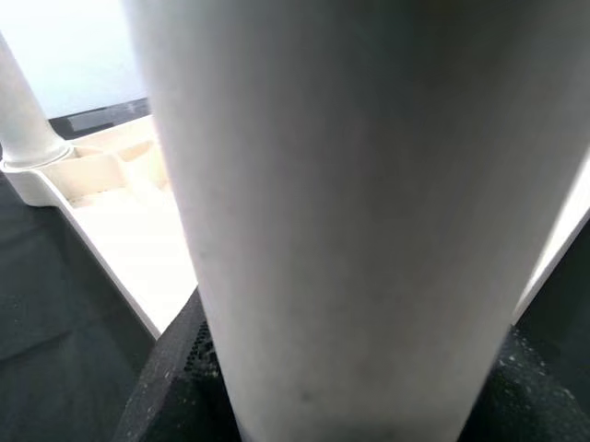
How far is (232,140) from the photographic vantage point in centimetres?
4.4

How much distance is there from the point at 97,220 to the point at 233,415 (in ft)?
0.902

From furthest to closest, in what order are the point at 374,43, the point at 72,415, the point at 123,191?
the point at 123,191
the point at 72,415
the point at 374,43

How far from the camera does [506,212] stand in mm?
45

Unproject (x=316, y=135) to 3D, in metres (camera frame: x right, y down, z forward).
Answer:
(0.002, -0.009, 0.041)

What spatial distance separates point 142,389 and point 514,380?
0.061 m

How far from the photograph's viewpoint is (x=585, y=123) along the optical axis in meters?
0.041

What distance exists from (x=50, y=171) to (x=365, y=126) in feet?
1.165

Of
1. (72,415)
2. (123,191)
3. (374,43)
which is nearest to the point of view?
(374,43)

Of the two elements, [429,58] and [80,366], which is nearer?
[429,58]

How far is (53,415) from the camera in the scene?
0.175 m

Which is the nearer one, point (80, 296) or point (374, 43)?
point (374, 43)

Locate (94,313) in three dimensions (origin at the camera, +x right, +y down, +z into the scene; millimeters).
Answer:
(-120, 58, 224)

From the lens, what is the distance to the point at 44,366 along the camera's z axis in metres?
0.195

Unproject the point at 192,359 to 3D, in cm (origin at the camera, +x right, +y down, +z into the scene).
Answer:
(-1.7, 2.4, 6.1)

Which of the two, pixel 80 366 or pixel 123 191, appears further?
pixel 123 191

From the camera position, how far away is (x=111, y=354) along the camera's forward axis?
0.657 ft

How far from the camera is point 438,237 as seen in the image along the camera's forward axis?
0.148 feet

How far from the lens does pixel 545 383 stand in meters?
0.060

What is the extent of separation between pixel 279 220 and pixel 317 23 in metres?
0.022

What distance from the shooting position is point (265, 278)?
51mm

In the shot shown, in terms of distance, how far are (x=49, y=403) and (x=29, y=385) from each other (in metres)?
0.018
